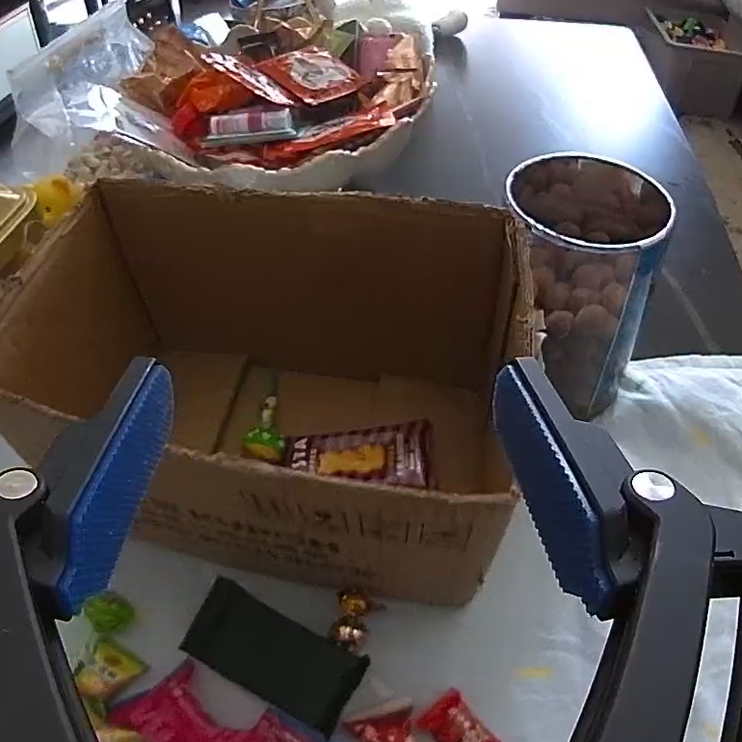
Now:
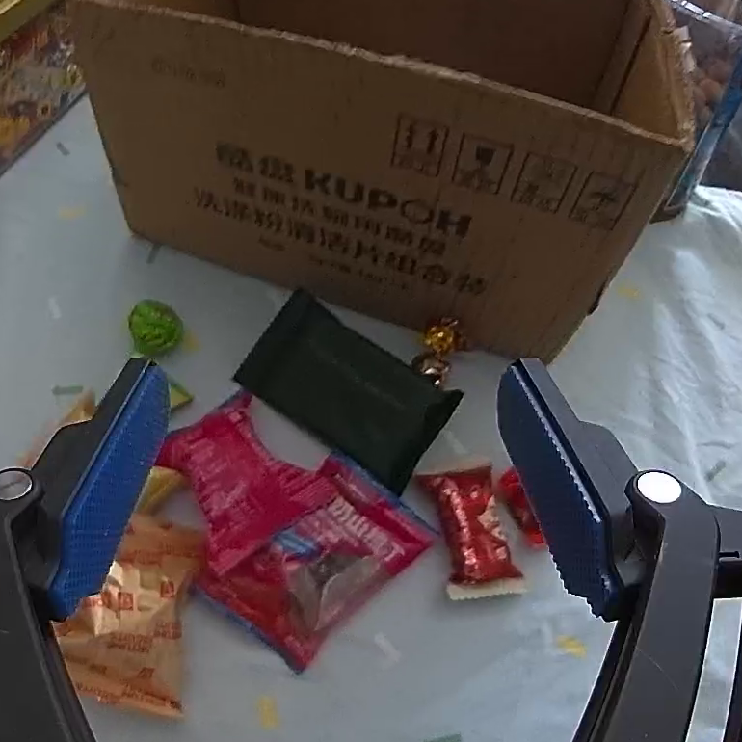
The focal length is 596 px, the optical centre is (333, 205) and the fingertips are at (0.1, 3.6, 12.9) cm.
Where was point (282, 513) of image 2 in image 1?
out of view
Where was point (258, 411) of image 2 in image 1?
[200, 678]
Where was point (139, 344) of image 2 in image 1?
[96, 629]
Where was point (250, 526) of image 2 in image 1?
out of view
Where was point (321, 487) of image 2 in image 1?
[257, 740]
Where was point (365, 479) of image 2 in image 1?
[298, 727]
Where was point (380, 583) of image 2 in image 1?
out of view
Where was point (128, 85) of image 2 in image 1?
[28, 441]
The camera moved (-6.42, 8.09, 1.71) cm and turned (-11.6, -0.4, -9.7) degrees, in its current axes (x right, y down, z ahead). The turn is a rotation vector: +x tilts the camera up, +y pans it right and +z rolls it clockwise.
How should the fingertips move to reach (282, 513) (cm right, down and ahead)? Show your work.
Same point in image 1: out of view, so can't triangulate
Depth ≈ 20.0 cm
Right of the camera ≈ -1.9 cm
Down from the camera ≈ 11.5 cm
From the fingertips = (right, down, depth) − fingertips = (-1.9, 11.5, 20.0) − (0.1, 3.6, 12.9) = (-2.0, 7.9, 7.1) cm
Between the fingers? no
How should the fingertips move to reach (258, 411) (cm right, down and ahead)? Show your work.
Same point in image 1: (200, 678)
Lens distortion: too large to triangulate
Depth ≈ 24.9 cm
Right of the camera ≈ -3.3 cm
Down from the camera ≈ 9.1 cm
From the fingertips = (right, down, depth) − fingertips = (-3.3, 9.1, 24.9) − (0.1, 3.6, 12.9) = (-3.4, 5.5, 12.0) cm
Between the fingers? no
